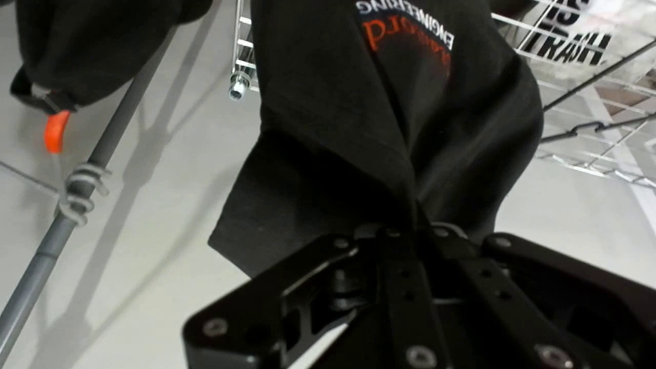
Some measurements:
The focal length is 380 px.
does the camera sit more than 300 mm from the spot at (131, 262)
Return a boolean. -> true
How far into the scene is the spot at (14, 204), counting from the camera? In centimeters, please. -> 72.5 cm
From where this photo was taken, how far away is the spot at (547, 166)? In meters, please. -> 0.966 m
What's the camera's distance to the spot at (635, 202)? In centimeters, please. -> 92.8 cm
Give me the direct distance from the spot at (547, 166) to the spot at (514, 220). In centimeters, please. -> 22.2 cm
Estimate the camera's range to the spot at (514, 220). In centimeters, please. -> 85.0 cm
